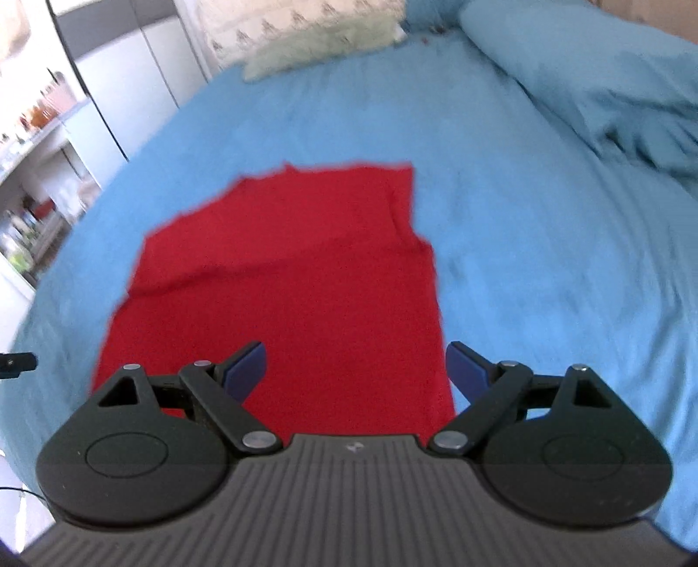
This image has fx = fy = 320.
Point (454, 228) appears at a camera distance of 36.7cm.
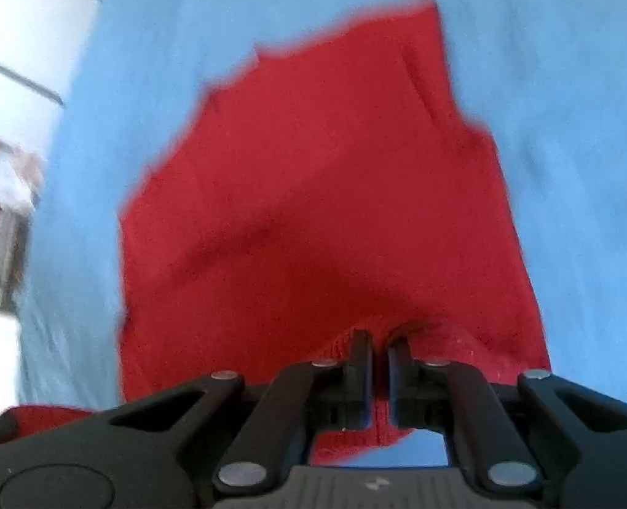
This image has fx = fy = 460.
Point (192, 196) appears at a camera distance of 54.7cm.
